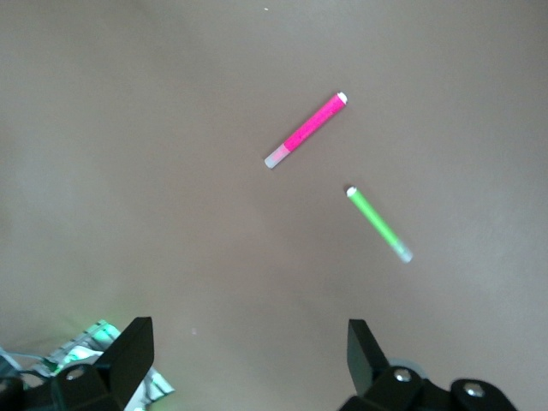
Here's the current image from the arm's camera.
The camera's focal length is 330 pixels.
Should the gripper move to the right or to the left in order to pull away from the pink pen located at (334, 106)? Left.
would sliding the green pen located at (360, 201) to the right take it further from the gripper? Yes.
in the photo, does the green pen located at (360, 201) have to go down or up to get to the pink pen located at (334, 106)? Up.
